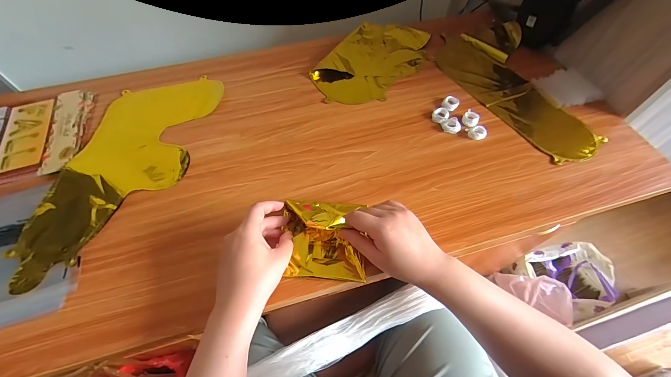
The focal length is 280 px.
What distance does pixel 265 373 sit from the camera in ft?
1.579

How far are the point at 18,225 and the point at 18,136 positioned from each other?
7.59 inches

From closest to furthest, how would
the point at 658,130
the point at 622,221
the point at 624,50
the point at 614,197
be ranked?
the point at 614,197 < the point at 624,50 < the point at 658,130 < the point at 622,221

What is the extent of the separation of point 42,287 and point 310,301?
436mm

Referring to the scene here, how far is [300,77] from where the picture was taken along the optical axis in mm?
595

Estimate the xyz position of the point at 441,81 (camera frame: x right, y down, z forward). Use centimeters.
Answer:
(21.7, -21.9, 57.9)

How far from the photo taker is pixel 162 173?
46.1 centimetres

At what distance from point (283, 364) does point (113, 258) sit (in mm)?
318

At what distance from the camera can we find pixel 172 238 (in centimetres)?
40.7

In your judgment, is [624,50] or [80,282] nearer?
[80,282]

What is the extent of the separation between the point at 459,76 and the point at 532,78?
0.140 metres

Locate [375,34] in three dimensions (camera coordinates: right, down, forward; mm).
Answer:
(93, -356, 658)

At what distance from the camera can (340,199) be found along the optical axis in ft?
1.435

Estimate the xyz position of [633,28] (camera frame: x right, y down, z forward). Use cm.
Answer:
(49.3, -26.5, 47.1)

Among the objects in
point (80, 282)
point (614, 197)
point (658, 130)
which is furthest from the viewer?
point (658, 130)

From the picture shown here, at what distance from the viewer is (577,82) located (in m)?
0.543

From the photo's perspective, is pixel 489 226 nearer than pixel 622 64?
Yes

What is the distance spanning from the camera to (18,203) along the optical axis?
0.427 metres

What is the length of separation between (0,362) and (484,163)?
686 mm

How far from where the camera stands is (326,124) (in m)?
0.519

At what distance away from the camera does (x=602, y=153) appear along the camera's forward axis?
1.533 ft

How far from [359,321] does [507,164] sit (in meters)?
0.389
